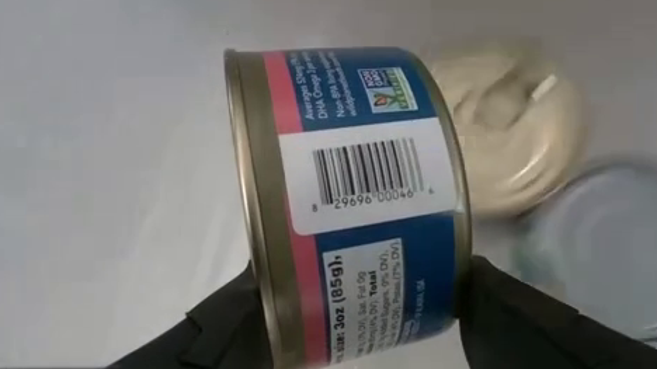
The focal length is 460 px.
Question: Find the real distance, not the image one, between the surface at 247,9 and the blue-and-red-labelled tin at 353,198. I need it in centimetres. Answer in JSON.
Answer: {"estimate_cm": 24.8}

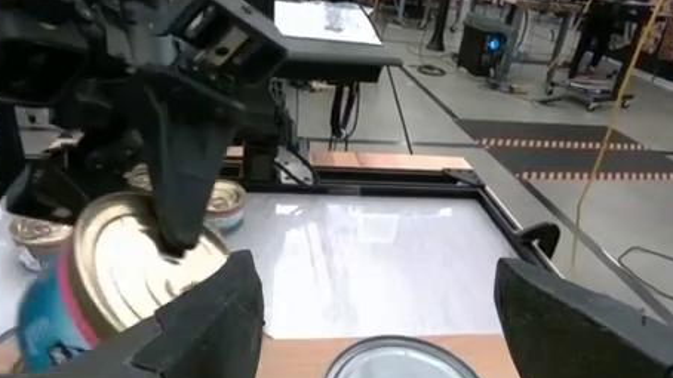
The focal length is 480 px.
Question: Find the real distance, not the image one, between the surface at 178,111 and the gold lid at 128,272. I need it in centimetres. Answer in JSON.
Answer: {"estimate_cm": 8.0}

